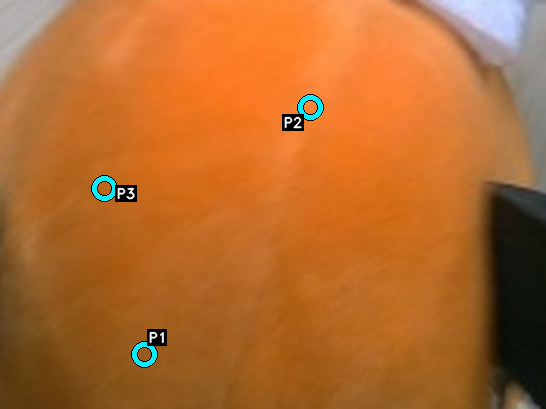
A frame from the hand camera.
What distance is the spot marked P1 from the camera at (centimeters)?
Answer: 7.7 centimetres
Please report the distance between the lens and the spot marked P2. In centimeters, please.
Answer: 8.2 centimetres
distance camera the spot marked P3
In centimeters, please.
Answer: 7.9 centimetres
